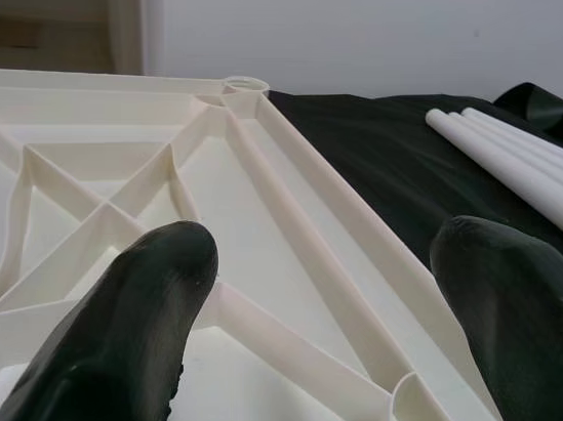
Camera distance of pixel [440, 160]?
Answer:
That's 0.483m.
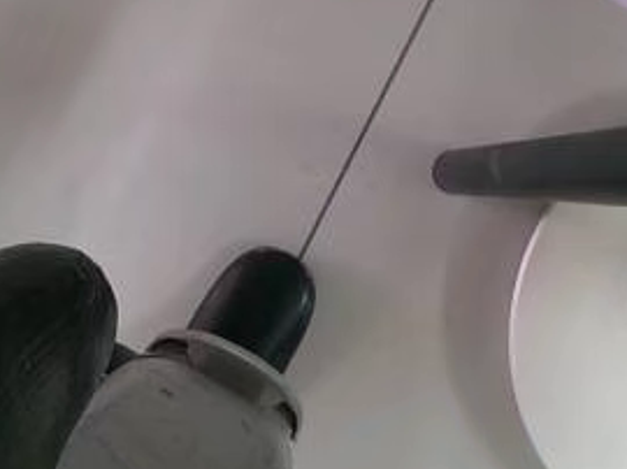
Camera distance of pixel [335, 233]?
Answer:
That's 0.646m.
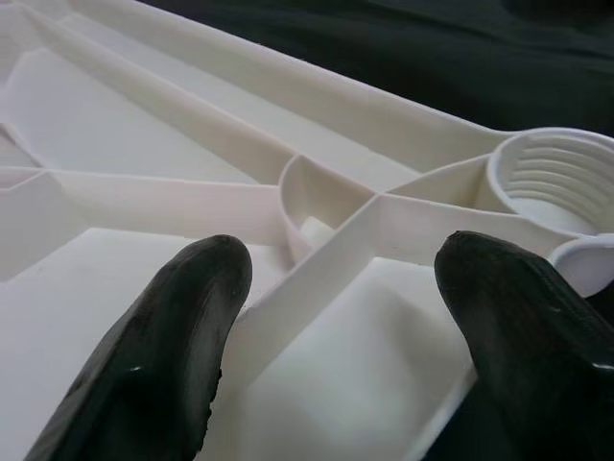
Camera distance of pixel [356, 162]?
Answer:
That's 0.189m.
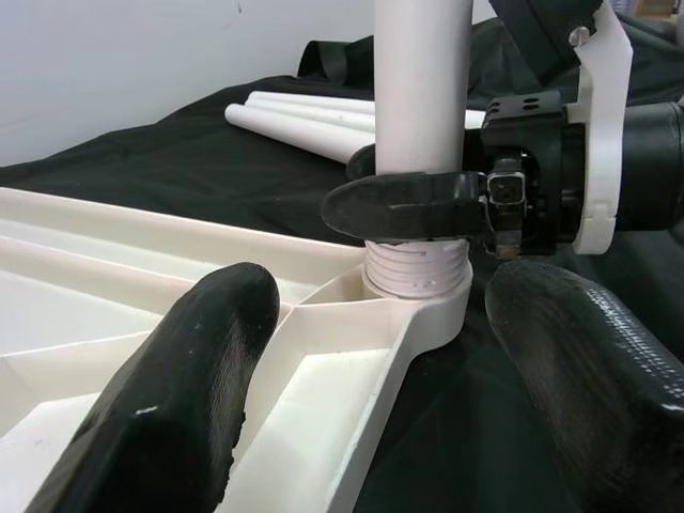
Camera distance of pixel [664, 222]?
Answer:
That's 0.158m.
